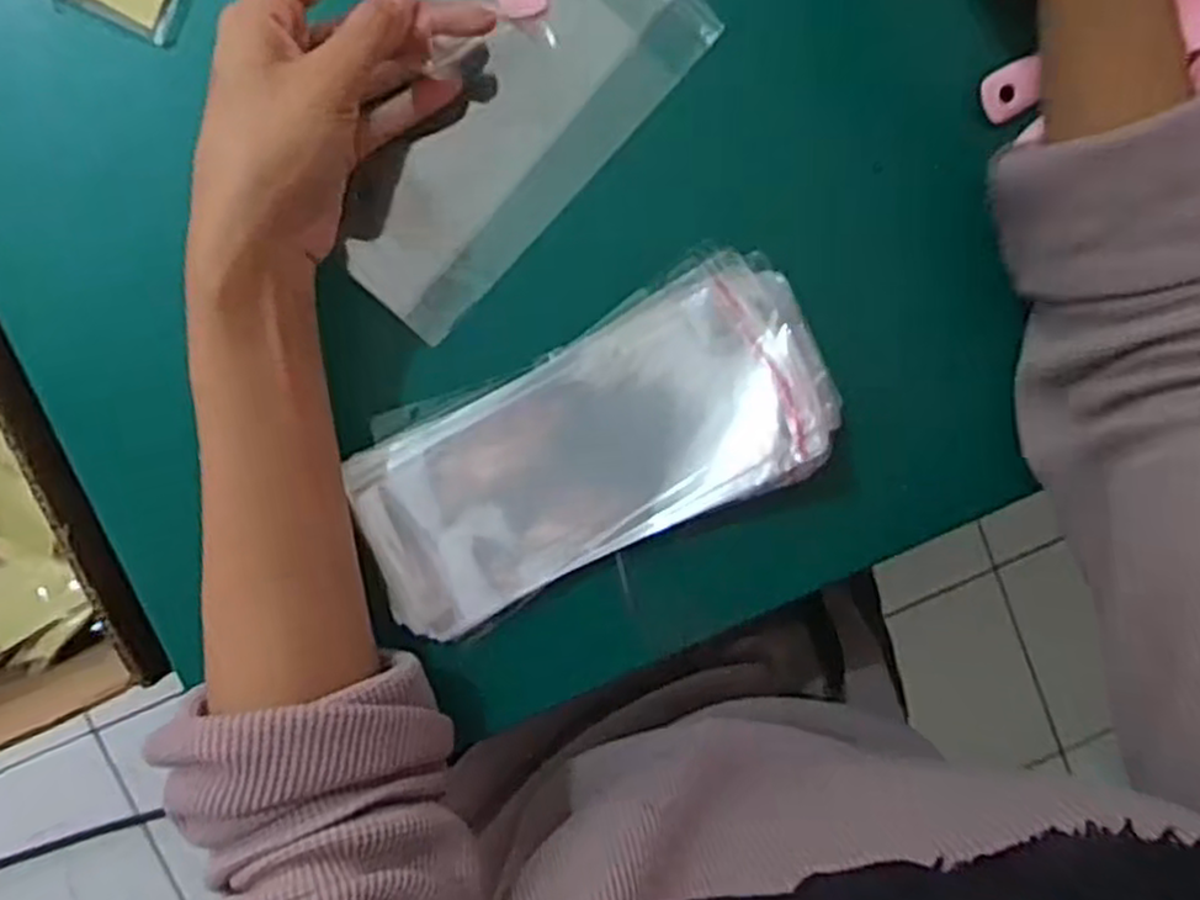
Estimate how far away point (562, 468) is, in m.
0.348
